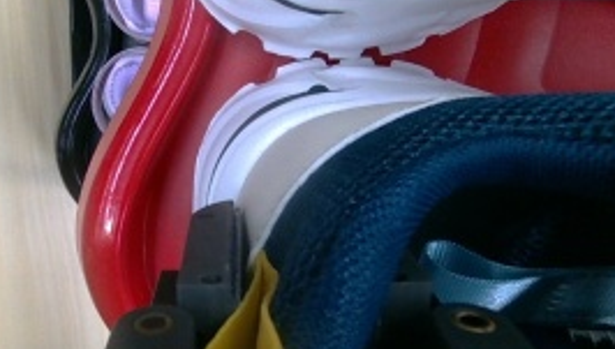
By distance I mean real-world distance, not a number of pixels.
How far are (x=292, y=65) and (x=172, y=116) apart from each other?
0.040 metres

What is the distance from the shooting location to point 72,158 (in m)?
0.328

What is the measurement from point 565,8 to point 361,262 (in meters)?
0.110

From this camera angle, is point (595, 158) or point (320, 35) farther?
point (320, 35)

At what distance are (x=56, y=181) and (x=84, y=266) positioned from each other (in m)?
0.308

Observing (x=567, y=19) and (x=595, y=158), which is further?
(x=567, y=19)

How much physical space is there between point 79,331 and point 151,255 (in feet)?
1.176

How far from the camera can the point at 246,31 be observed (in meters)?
0.139

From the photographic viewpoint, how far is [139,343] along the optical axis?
65 millimetres

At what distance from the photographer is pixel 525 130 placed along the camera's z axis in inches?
3.43

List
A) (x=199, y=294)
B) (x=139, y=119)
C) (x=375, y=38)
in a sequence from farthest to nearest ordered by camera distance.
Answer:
(x=139, y=119), (x=375, y=38), (x=199, y=294)

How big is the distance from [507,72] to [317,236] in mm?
98

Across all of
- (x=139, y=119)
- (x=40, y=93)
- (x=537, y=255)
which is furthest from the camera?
(x=40, y=93)

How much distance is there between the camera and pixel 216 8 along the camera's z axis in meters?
0.136

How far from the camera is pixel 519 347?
6.9 centimetres

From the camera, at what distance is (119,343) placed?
64 mm

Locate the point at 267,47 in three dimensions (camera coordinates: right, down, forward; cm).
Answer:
(-1.1, -3.3, 13.5)

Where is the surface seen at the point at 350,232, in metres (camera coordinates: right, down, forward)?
(0.006, 0.009, 0.078)

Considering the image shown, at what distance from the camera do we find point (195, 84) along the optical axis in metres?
0.149

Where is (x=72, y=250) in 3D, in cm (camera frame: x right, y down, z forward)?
(-21.6, 7.0, 43.5)

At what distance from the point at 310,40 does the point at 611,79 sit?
3.48 inches

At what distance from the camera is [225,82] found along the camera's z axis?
0.495ft

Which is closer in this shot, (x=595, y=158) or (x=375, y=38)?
(x=595, y=158)
